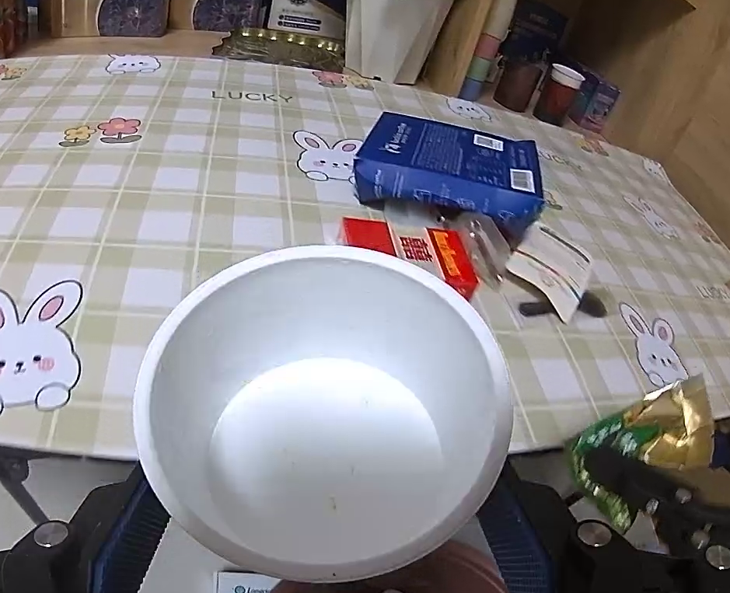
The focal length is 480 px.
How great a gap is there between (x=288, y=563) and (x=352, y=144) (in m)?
0.437

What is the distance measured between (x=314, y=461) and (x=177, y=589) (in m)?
0.606

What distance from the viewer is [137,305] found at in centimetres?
25.6

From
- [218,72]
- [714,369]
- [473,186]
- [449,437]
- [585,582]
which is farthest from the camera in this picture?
[218,72]

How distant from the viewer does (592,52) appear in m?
0.904

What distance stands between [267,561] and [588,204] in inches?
22.64

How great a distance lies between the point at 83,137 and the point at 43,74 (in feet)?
0.686

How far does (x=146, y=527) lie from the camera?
0.266 feet

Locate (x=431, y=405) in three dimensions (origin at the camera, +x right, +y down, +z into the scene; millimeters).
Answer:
(17, 28, 119)

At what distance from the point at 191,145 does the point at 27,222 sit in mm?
166

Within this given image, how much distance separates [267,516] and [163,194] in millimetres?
301

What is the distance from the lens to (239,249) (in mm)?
313

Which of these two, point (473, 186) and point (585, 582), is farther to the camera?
point (473, 186)

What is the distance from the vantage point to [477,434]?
9.8cm

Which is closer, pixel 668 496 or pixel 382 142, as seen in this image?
pixel 668 496

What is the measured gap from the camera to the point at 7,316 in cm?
22.1

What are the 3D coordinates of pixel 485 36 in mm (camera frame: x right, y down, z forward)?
(204, -422, 682)

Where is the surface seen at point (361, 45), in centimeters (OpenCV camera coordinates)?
(0.1, -39.5, 68.0)

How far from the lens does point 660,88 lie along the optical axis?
74.0 cm

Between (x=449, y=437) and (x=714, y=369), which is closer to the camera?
(x=449, y=437)

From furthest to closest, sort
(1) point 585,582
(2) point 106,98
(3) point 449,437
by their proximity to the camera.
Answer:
(2) point 106,98 > (3) point 449,437 > (1) point 585,582

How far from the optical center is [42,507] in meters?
0.542

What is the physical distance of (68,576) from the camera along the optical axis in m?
0.058
